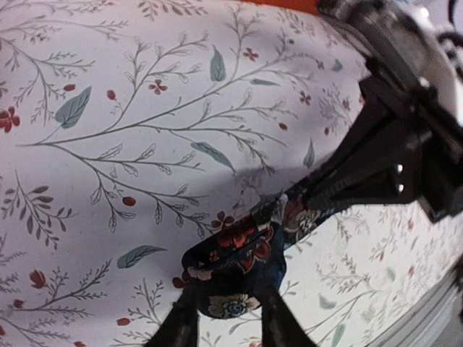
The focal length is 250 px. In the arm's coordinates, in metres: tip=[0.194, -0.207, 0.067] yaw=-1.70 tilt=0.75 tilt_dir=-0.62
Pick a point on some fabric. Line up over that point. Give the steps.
Fabric: pixel (156, 117)
Where the gripper would land: (215, 284)
Gap right in the picture ≈ -0.027 m
Gap up in the picture ≈ 0.098 m
Picture right, in the arm's axes = (cos(yaw), sin(yaw)) = (cos(-1.70), sin(-1.70)) = (-0.129, -0.992)
Picture up, in the arm's axes = (-sin(yaw), cos(yaw)) = (0.992, -0.129)
Move = gap right × picture right + gap up × picture up = -0.027 × (-0.129, -0.992) + 0.098 × (0.992, -0.129) = (0.101, 0.014) m
Target = tip + move = (0.194, -0.207) + (0.101, 0.014) = (0.295, -0.193) m
Length of the move = √(0.101² + 0.014²) = 0.102 m
Lined up before the move (within 0.02 m)? 0.102 ≥ 0.02, so no
